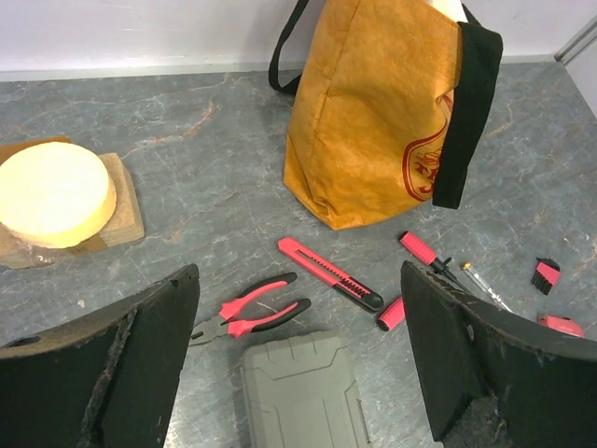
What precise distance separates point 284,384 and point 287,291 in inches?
4.71

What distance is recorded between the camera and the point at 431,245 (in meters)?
0.54

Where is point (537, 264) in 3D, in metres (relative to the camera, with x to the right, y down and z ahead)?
(0.367, 0.062, 0.569)

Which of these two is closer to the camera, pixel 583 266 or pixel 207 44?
pixel 207 44

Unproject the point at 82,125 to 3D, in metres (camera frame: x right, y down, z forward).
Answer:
(-0.303, -0.136, 0.495)

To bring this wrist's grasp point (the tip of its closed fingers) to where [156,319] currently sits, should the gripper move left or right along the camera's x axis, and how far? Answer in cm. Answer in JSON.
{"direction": "left", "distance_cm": 4.1}

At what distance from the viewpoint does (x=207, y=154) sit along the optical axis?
1.706ft

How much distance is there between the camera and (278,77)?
60.3cm

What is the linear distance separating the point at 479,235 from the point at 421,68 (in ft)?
1.10

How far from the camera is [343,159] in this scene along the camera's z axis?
0.45 metres

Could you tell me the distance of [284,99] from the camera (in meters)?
0.59

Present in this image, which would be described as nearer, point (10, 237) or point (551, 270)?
point (10, 237)

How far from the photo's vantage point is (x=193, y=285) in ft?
0.47

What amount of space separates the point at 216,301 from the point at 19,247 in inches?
8.44

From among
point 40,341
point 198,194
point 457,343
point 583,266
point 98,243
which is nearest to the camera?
point 40,341

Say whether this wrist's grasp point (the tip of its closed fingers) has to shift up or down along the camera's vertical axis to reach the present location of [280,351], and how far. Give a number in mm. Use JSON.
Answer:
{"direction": "down", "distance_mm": 117}

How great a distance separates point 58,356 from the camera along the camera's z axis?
6.4 centimetres

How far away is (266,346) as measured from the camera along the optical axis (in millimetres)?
397

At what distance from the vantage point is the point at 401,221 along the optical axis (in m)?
0.55

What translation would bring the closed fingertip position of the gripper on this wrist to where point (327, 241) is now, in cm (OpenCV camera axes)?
(3.5, 0.3, 36.1)

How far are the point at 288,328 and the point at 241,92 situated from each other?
36.5cm

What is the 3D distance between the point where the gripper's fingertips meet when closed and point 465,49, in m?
0.26

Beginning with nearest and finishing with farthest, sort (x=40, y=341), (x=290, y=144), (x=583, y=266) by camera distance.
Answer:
(x=40, y=341) → (x=290, y=144) → (x=583, y=266)

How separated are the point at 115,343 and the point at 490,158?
0.68 m

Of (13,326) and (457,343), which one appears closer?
(457,343)

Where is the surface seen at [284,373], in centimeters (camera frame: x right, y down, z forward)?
(-2.0, 15.8, 38.9)

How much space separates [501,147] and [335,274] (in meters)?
0.41
